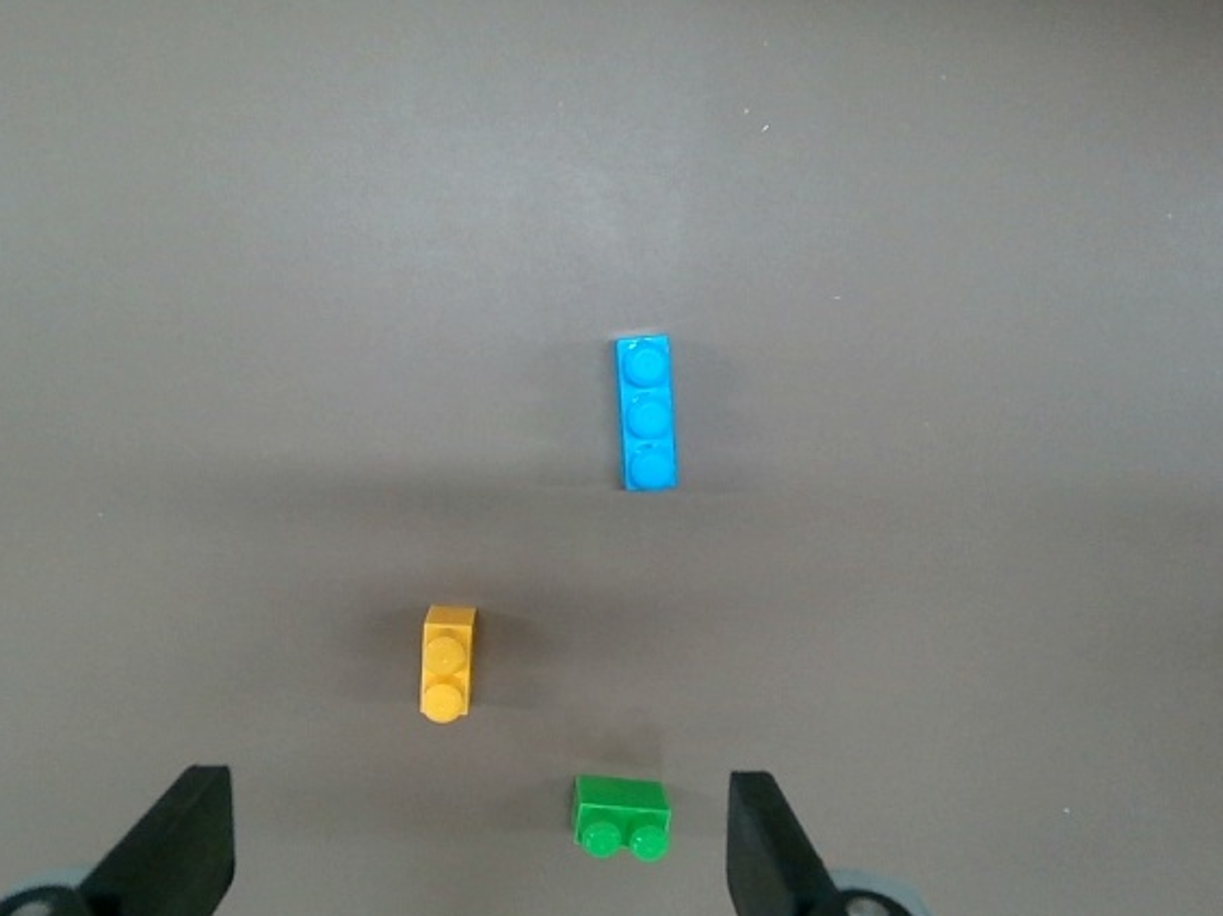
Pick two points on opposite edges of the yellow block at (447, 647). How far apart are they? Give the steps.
Real size: about 7.4 cm
Edge pixels: (442, 722), (450, 607)
Apparent size = sqrt((450 - 442)^2 + (722 - 607)^2) = 115 px
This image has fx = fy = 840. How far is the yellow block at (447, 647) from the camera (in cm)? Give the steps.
Distance = focal length * real size / apparent size = 840 * 7.4 / 115 = 54.1 cm
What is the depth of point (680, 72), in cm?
51.9
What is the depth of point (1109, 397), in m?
0.56
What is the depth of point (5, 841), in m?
0.60
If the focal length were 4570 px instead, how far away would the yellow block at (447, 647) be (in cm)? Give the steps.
Distance = focal length * real size / apparent size = 4570 * 7.4 / 115 = 294.1 cm
